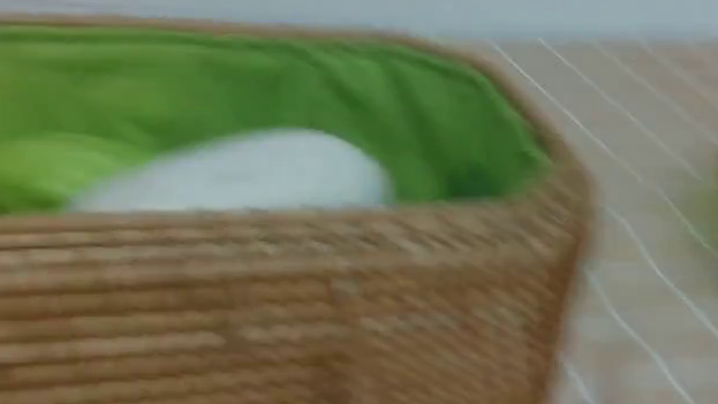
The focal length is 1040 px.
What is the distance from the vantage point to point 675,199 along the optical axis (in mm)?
665

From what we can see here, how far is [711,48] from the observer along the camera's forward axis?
959 mm

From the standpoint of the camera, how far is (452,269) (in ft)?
1.08

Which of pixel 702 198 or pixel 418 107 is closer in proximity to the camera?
pixel 418 107

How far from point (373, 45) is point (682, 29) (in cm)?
60.2

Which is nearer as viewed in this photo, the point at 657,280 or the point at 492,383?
the point at 492,383

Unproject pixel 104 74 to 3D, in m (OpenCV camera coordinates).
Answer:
(-0.101, -0.051, 0.441)

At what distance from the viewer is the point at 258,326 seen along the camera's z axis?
319 millimetres

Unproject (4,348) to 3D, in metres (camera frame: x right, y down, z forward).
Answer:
(-0.094, 0.040, 0.299)

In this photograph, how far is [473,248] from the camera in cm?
33.4

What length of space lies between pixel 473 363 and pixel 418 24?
0.57 metres

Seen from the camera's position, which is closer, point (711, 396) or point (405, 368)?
point (405, 368)

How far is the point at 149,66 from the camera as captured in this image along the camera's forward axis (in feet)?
1.46

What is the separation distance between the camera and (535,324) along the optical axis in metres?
0.36

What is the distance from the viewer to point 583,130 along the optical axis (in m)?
0.75

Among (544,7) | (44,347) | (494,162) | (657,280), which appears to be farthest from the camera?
(544,7)

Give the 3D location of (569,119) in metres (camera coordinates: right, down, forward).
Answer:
(0.156, -0.062, 0.763)

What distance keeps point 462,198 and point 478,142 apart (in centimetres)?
2.8

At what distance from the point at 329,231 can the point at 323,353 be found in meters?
0.04

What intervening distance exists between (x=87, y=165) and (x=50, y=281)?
13.4 centimetres

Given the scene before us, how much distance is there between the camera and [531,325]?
1.178 feet

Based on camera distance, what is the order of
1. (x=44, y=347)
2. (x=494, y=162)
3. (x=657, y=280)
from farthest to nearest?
(x=657, y=280)
(x=494, y=162)
(x=44, y=347)
